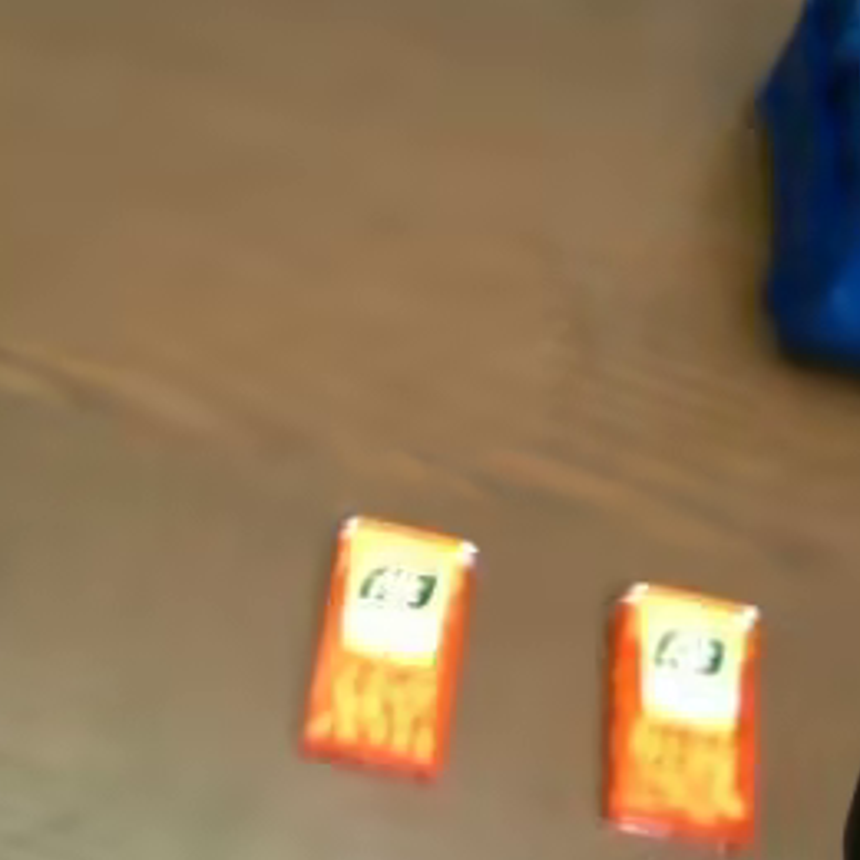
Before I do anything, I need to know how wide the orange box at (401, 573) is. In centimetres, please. 3.8
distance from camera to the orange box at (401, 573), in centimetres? 30.1
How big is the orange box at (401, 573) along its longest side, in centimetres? 6.6
